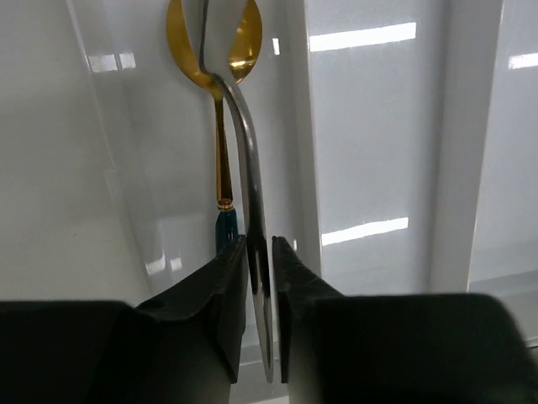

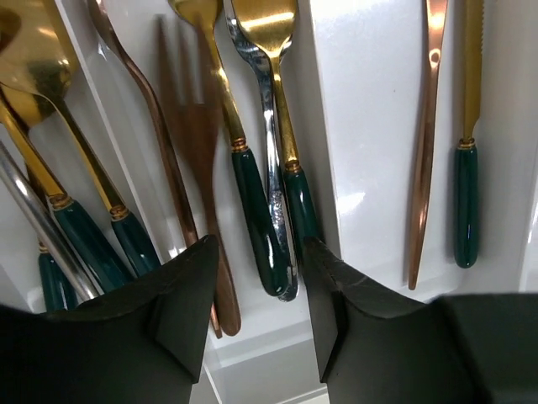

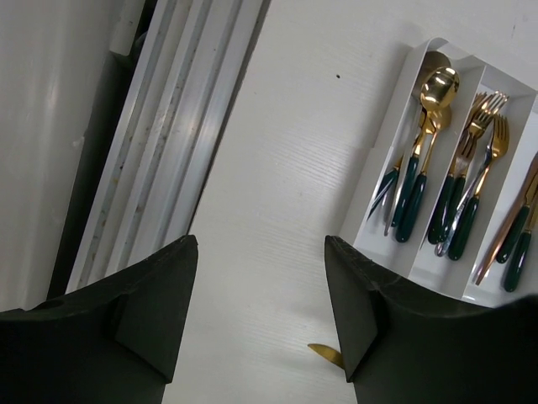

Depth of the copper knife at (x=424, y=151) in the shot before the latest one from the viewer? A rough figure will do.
roughly 18cm
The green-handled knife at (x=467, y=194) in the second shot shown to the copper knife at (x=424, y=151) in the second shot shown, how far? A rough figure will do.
roughly 4cm
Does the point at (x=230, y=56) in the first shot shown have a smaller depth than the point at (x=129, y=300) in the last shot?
no
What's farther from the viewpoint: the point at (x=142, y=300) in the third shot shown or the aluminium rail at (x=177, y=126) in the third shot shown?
the aluminium rail at (x=177, y=126) in the third shot shown
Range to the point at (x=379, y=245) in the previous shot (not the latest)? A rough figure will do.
roughly 20cm
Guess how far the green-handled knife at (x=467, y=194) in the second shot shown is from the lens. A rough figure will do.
roughly 19cm
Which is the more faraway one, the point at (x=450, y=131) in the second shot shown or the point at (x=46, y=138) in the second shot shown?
the point at (x=450, y=131) in the second shot shown
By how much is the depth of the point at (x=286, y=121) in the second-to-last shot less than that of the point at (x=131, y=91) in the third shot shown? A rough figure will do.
21cm
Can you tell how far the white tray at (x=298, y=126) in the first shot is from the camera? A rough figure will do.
roughly 16cm
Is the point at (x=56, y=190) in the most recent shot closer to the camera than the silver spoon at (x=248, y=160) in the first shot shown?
no
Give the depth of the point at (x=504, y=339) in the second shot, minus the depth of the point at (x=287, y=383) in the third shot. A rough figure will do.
-36cm
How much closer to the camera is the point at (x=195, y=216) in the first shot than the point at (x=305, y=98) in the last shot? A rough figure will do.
19cm
